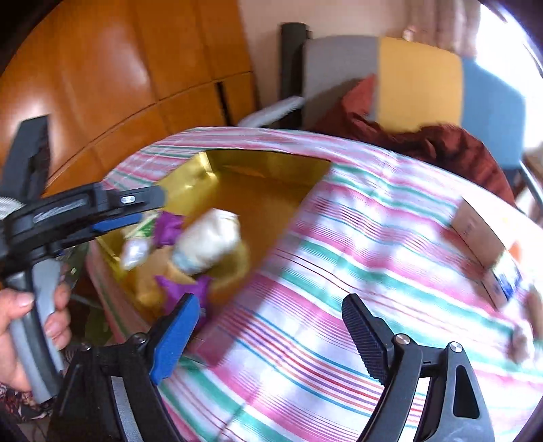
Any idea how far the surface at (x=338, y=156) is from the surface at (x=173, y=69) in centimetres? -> 97.4 cm
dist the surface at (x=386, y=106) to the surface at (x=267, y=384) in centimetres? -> 98.8 cm
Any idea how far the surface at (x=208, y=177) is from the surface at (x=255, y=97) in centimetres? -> 121.5 cm
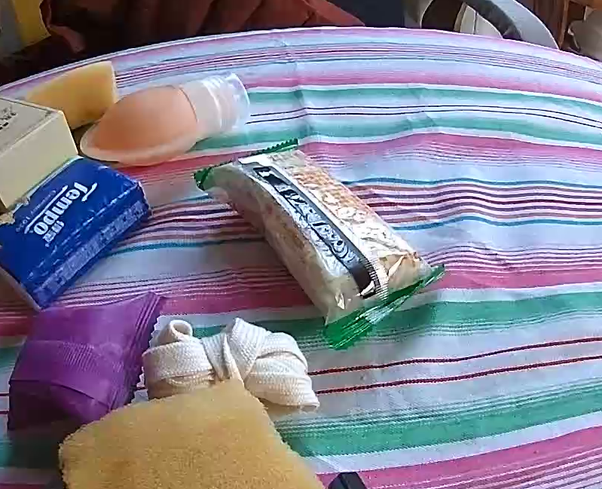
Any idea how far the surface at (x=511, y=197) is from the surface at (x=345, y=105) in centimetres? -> 11.8 cm
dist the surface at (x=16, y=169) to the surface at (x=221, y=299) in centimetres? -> 12.4 cm
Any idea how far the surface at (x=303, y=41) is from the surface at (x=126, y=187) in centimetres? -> 23.5 cm
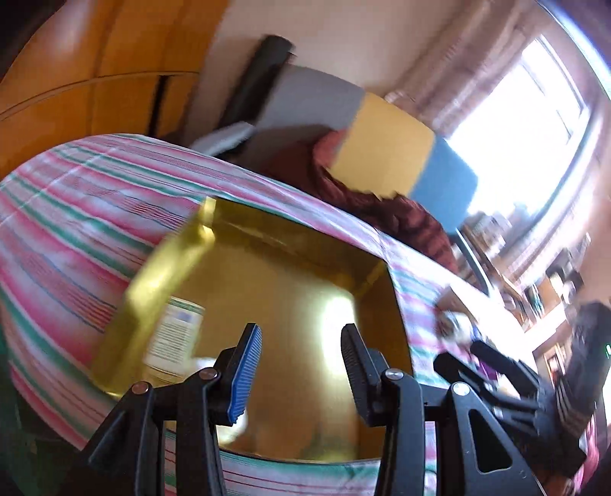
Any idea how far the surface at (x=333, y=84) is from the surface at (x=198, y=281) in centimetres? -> 98.3 cm
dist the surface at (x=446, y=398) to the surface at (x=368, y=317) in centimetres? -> 25.9 cm
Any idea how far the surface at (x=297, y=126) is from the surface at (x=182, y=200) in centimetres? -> 73.6 cm
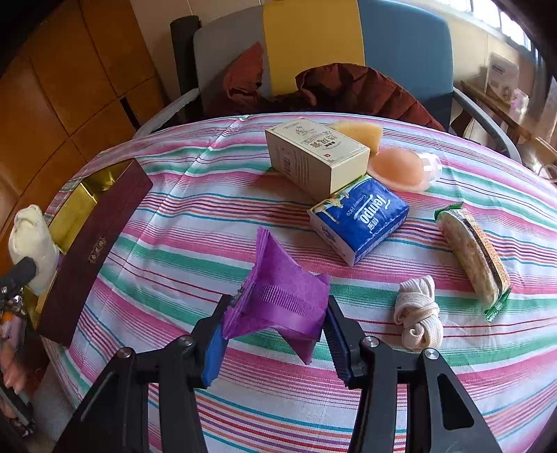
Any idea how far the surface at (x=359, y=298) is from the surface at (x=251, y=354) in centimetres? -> 8.5 cm
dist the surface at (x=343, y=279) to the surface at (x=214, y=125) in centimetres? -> 36.7 cm
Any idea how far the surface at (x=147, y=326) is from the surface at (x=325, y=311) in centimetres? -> 15.1 cm
